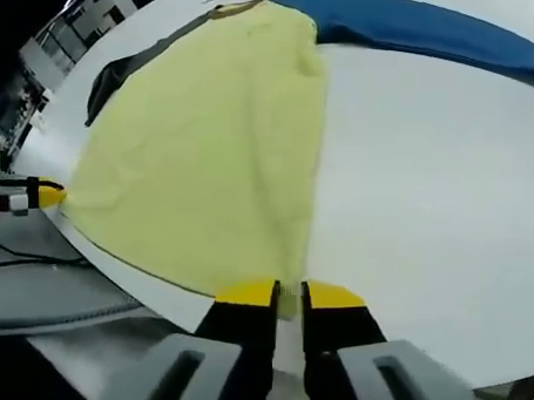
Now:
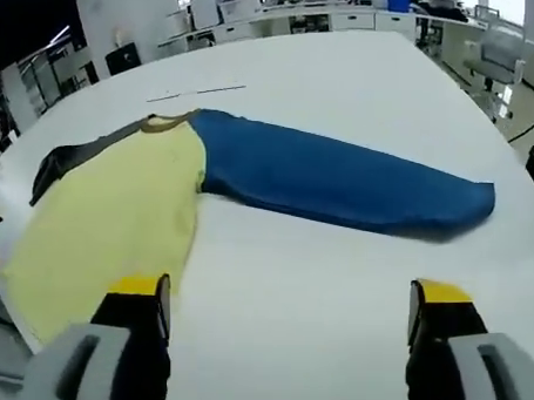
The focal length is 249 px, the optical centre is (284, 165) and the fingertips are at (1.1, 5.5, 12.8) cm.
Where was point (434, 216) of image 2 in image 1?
out of view
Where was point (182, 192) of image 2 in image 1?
[297, 44]
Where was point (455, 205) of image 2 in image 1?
out of view
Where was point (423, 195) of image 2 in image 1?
[525, 53]
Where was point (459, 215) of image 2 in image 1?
out of view
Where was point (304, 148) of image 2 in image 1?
[409, 8]
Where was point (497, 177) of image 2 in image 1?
out of view
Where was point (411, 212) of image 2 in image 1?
[522, 63]
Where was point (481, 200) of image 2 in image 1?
out of view
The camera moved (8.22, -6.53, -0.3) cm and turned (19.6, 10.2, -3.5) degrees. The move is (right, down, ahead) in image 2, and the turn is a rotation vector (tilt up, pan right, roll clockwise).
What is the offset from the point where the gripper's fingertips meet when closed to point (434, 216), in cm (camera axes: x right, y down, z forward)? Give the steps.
Same point in image 1: out of view, so can't triangulate
Estimated depth ≈ 17.9 cm
Right of the camera ≈ 12.6 cm
Down from the camera ≈ 4.3 cm
From the fingertips = (right, down, depth) - fingertips = (12.6, 4.3, 17.9) - (1.1, 5.5, 12.8) = (11.5, -1.2, 5.1) cm
Would closing now pinch that exact spot? no
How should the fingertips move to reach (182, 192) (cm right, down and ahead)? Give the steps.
Same point in image 1: (297, 44)
Lens distortion: too large to triangulate
Estimated depth ≈ 24.2 cm
Right of the camera ≈ -10.6 cm
Down from the camera ≈ 2.9 cm
From the fingertips = (right, down, depth) - fingertips = (-10.6, 2.9, 24.2) - (1.1, 5.5, 12.8) = (-11.7, -2.6, 11.4) cm
Would closing now pinch that exact spot? no
